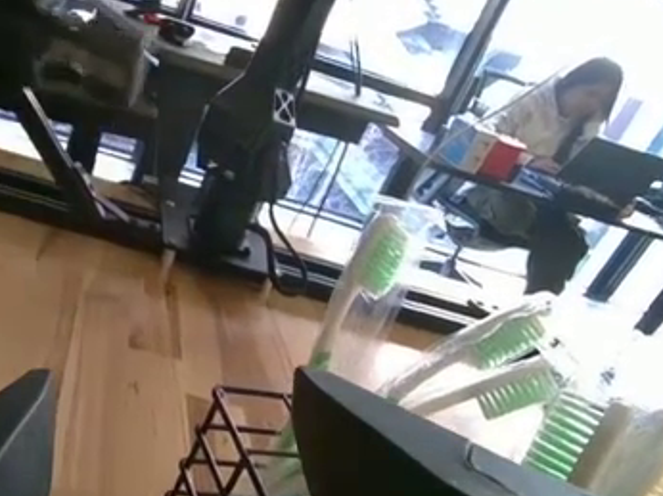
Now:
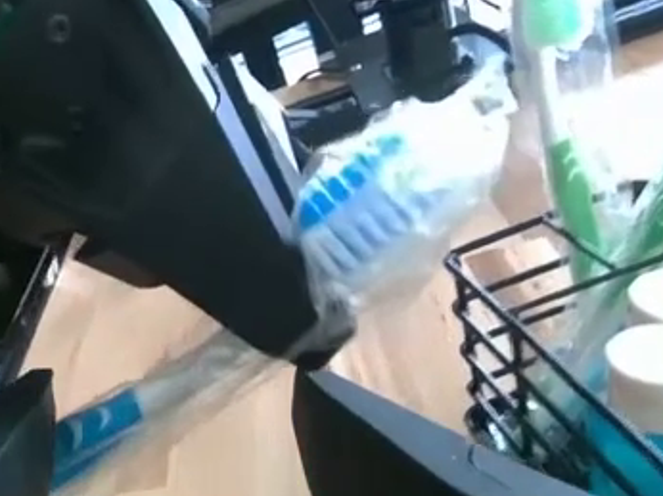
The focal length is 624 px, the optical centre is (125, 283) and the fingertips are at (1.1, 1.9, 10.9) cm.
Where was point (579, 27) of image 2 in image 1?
[384, 287]
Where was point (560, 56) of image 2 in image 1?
[362, 297]
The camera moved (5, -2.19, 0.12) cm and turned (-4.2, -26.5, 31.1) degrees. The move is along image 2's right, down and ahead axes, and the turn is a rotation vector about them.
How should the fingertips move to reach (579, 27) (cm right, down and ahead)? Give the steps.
Same point in image 1: (384, 287)
Lens distortion: small
With the camera's turn undone = (384, 287) rotated by (4.2, 26.5, -31.1) degrees = (759, -52)
Shift in x = 759 - 579 = 180 px
Pixels from centre = 759 - 125 = 634 px
Depth = (focal length × move right - pixels from centre × move ahead) / shift = (624 × 5 - 634 × 0.12) / 180 = (3120 - 76.08) / 180 = 3043.92 / 180 = 16.9 cm
Right of the camera ≈ 12.5 cm
Down from the camera ≈ -7.0 cm
Offset = (right, down, depth) - fingertips = (12.5, -7.0, 16.9) - (1.1, 1.9, 10.9) = (11.4, -8.9, 6.0) cm
Between the fingers? no
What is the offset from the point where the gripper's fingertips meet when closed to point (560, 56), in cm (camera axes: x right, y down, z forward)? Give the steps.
Same point in image 1: (362, 297)
Lens distortion: small
With the camera's turn undone = (362, 297) rotated by (4.2, 26.5, -31.1) degrees = (730, -19)
Shift in x = 730 - 560 = 170 px
Pixels from centre = 730 - 125 = 605 px
Depth = (focal length × move right - pixels from centre × move ahead) / shift = (624 × 5 - 605 × 0.12) / 170 = (3120 - 72.6) / 170 = 3047.4 / 170 = 17.9 cm
Right of the camera ≈ 12.6 cm
Down from the camera ≈ -6.6 cm
Offset = (right, down, depth) - fingertips = (12.6, -6.6, 17.9) - (1.1, 1.9, 10.9) = (11.5, -8.5, 7.0) cm
Between the fingers? no
